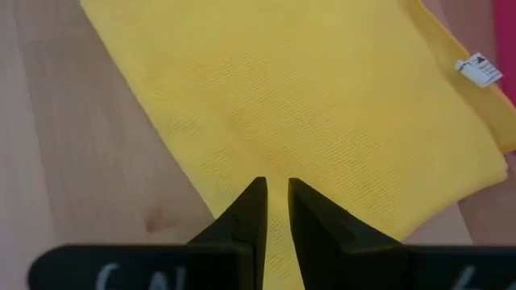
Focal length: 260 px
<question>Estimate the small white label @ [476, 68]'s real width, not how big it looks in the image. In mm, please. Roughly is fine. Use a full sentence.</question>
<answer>A grasp on the small white label @ [476, 68] requires a jaw opening of about 22 millimeters.</answer>
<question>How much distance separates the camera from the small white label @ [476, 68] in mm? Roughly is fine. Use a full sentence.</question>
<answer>In camera coordinates, the small white label @ [476, 68] has a depth of 166 millimeters.</answer>
